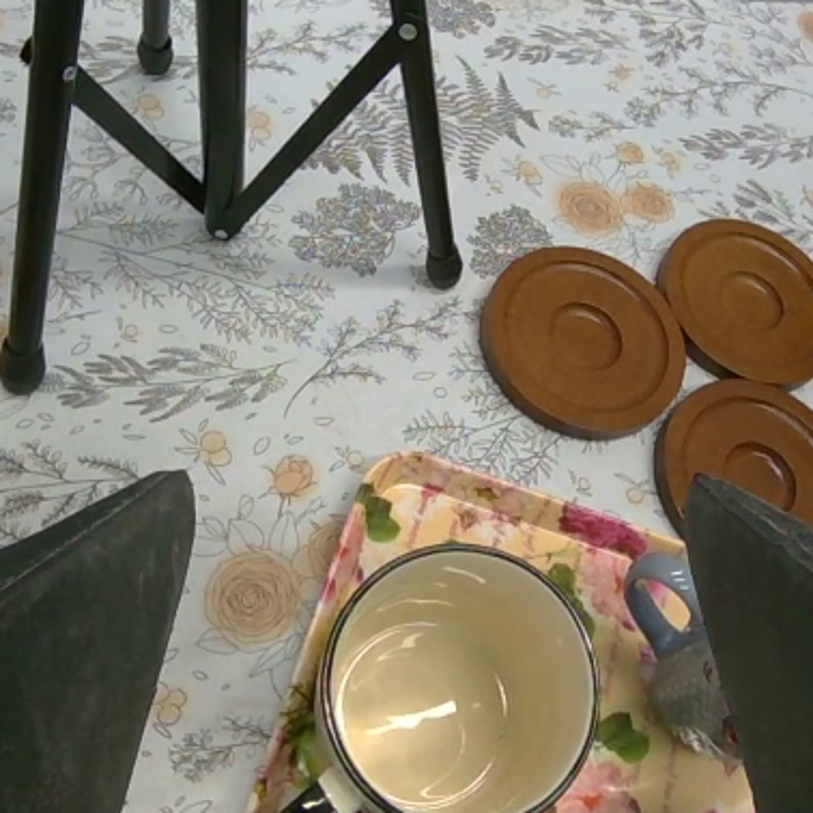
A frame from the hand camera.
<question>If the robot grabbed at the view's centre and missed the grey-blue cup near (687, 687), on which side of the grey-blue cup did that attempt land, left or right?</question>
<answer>left</answer>
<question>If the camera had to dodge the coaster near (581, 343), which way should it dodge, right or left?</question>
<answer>left</answer>
